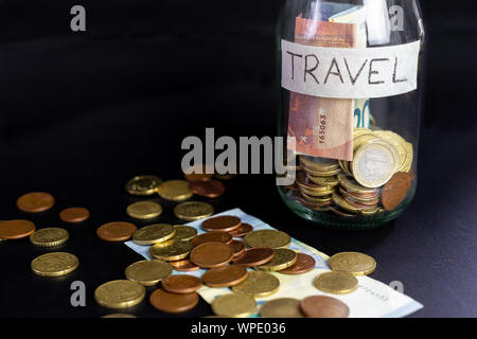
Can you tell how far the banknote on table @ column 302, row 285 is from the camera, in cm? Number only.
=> 52.7
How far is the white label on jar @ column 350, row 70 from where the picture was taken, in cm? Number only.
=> 54.8
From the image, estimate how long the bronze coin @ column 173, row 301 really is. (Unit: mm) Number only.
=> 22
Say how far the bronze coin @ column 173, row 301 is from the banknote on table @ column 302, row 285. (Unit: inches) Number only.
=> 2.4
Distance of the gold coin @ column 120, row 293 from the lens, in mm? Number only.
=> 519
